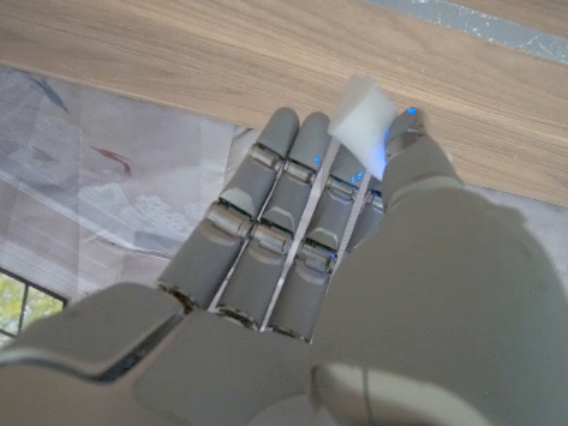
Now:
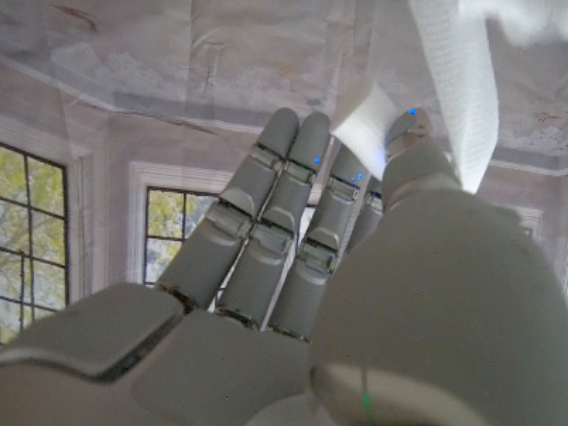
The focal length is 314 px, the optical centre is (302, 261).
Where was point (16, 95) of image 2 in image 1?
[33, 225]
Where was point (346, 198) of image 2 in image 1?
moved
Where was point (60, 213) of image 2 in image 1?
hidden
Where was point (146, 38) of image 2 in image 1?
[177, 184]
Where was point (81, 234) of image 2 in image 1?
hidden
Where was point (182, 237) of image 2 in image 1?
hidden
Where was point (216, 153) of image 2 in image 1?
hidden
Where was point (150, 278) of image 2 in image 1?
out of view
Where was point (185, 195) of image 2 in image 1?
hidden
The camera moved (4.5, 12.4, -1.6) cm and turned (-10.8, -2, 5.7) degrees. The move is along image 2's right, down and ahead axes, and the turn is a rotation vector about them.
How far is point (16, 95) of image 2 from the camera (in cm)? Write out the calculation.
Same point in image 1: (33, 225)
Lens distortion: small, but non-square pixels can throw off triangulation
Depth ≈ 43.4 cm
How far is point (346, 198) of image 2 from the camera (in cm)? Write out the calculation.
Same point in image 1: it moved, so can't triangulate
Depth ≈ 13.8 cm
